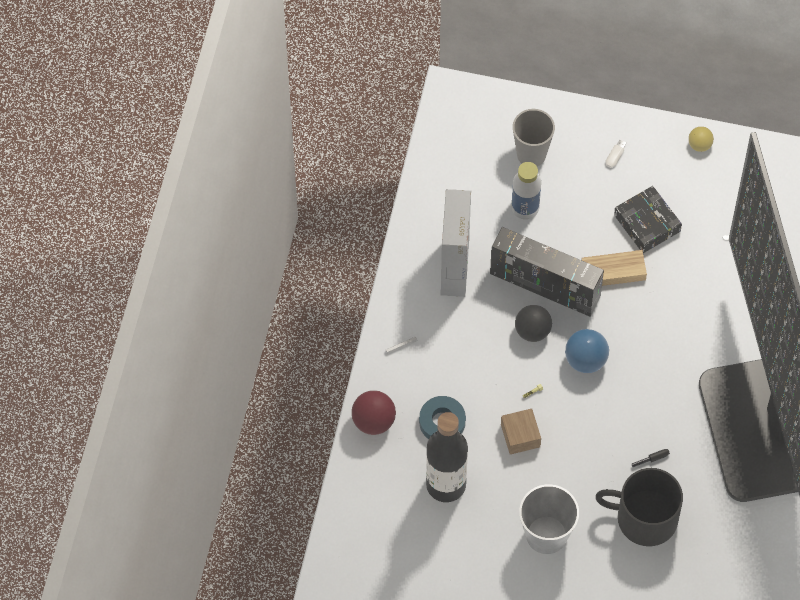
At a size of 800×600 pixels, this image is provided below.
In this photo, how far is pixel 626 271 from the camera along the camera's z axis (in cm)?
474.9

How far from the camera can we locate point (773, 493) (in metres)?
4.602

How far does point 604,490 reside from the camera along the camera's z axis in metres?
4.538

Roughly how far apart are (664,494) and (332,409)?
0.940 meters

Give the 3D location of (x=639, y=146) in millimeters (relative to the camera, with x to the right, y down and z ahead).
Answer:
(377, -241, 4869)

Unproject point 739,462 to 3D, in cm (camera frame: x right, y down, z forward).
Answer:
(50.7, 24.3, 462.3)

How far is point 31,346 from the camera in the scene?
543.8cm

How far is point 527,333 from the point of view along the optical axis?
4.682 m

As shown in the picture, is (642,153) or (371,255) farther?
(371,255)

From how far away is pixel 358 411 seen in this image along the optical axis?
460.9cm

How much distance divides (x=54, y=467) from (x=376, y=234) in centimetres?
71.4

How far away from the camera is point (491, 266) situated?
186.84 inches

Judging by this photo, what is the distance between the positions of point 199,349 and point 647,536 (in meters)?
0.751

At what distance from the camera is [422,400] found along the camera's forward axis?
467.9 centimetres

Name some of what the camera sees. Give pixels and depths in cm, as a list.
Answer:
- ball (373,412): 460.1 cm
- USB stick (615,154): 485.1 cm

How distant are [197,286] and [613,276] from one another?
0.644m

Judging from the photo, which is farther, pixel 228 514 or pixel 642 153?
pixel 228 514
